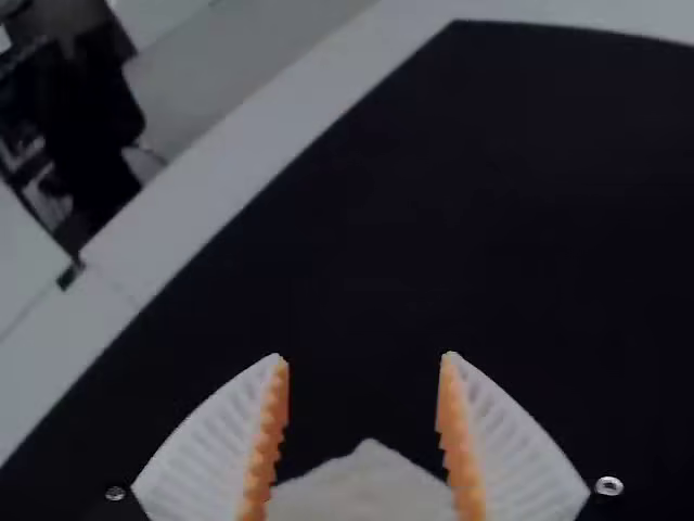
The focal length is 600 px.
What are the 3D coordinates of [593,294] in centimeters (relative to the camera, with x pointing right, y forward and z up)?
(15.9, 37.1, -1.4)

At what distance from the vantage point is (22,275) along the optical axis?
75.7 centimetres

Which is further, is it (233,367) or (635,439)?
(233,367)

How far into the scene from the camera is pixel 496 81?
60.5cm

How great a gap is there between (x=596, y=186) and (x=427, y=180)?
153 mm

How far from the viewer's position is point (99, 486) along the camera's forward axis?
0.398 metres

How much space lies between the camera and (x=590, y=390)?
1.069 feet

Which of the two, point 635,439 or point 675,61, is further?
point 675,61

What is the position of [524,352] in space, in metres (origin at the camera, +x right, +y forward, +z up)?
(0.107, 0.364, -0.050)

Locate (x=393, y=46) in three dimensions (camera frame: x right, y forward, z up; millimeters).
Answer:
(51, 755, 307)

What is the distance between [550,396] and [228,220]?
0.393m

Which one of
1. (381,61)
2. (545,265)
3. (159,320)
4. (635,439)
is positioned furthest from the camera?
(381,61)

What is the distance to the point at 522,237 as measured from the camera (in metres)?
0.430

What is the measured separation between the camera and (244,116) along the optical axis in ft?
2.560

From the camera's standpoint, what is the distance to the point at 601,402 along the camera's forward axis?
1.039 feet

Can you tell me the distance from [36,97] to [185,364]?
5.636ft

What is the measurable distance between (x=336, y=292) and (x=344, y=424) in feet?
0.405

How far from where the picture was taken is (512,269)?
412 mm

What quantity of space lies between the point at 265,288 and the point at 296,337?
7.2cm

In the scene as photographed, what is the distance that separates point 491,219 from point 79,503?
0.399m

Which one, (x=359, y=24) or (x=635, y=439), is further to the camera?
(x=359, y=24)

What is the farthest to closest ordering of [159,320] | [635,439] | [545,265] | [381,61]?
[381,61]
[159,320]
[545,265]
[635,439]

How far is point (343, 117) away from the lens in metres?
0.665
